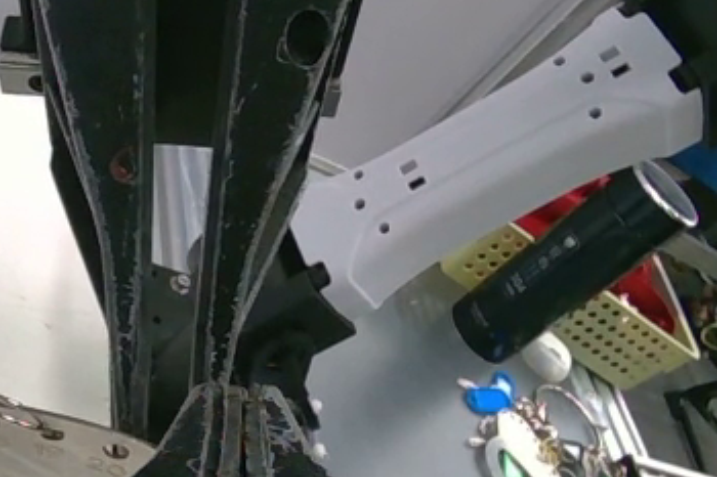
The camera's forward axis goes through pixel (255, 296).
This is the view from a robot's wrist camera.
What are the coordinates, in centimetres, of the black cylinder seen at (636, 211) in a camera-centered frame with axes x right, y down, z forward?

(29.4, -6.5, 67.9)

